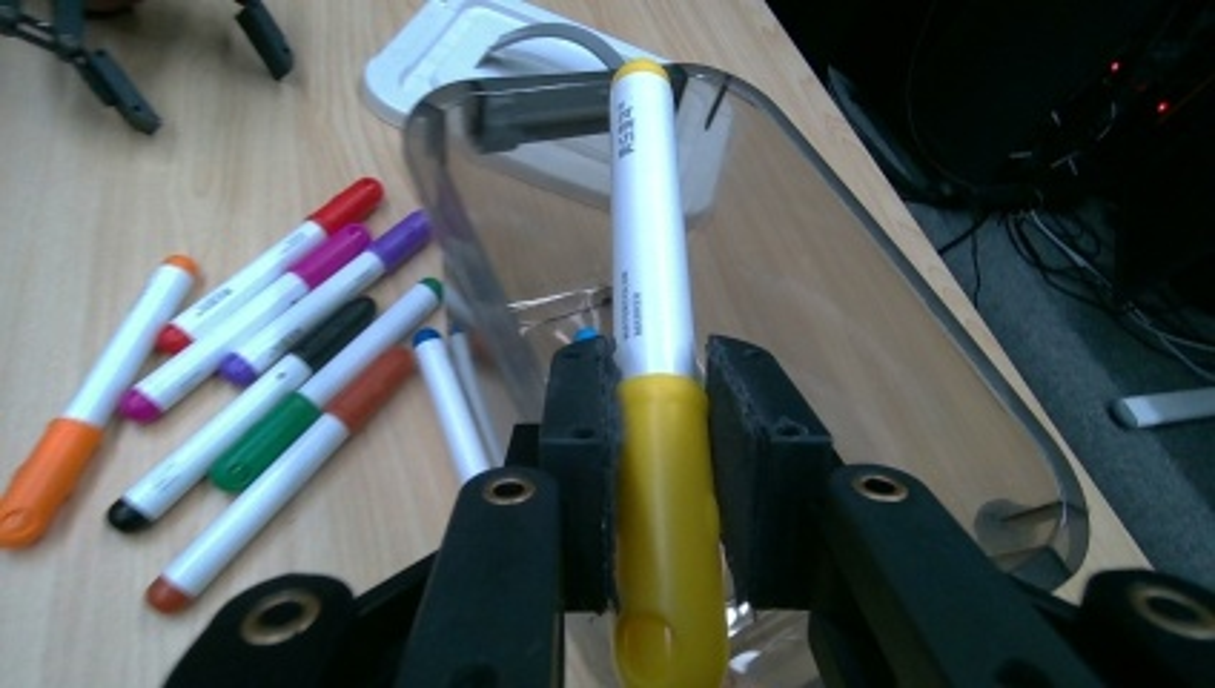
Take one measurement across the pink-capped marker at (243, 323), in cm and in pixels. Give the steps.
Actual span ~ 13.3 cm
Edges: (126, 417), (364, 227)
Span in the image = sqrt((364 - 126)**2 + (417 - 227)**2) = 305 px
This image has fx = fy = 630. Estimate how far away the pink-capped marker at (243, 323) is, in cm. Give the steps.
Depth = focal length * actual span / span in the image = 630 * 13.3 / 305 = 27.5 cm
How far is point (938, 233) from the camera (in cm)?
162.4
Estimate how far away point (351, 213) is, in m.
0.329
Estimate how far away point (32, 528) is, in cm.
22.1
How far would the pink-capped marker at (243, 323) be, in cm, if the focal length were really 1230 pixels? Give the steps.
Depth = focal length * actual span / span in the image = 1230 * 13.3 / 305 = 53.6 cm
